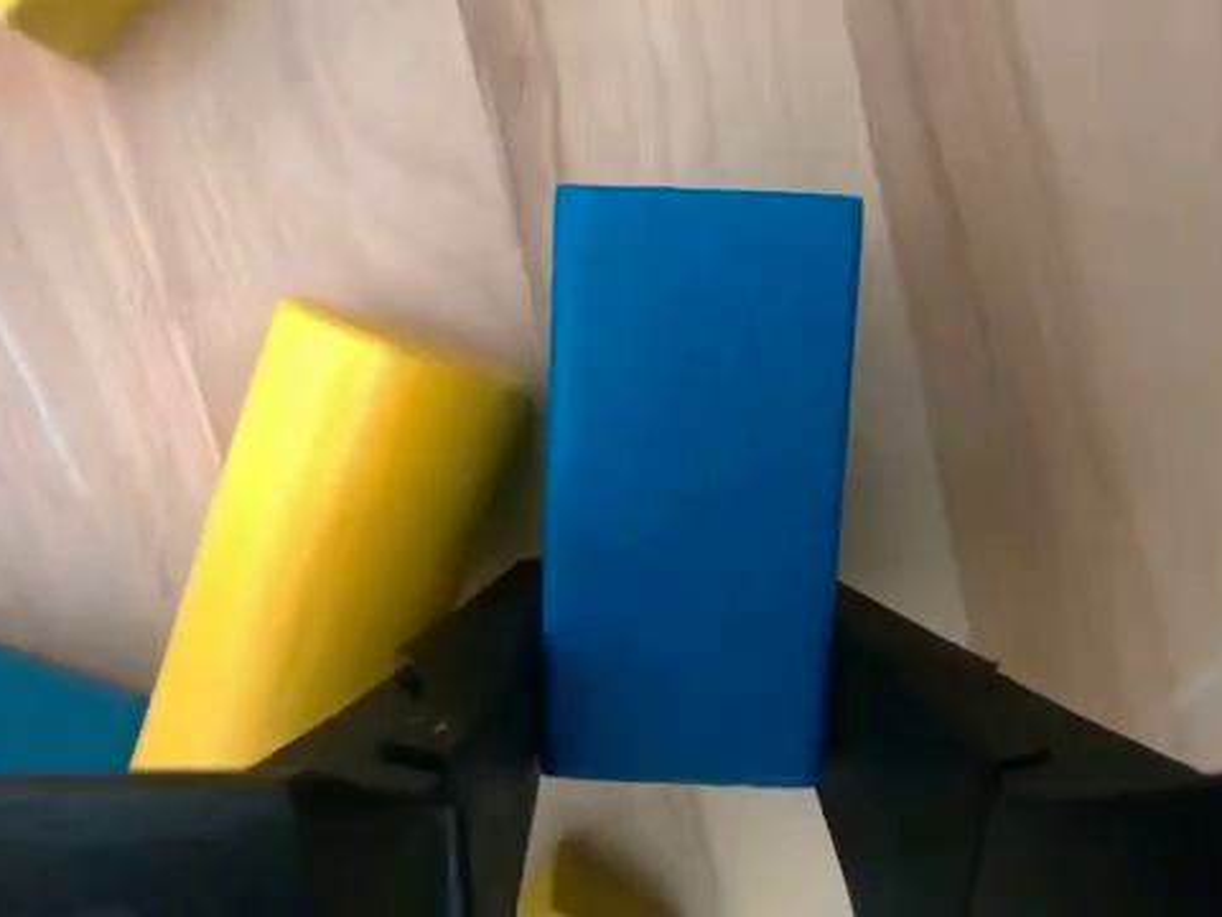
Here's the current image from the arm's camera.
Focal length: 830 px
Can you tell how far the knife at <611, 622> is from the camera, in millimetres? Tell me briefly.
There isn't a knife in this view.
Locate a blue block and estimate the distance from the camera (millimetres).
<698, 472>, 82 millimetres
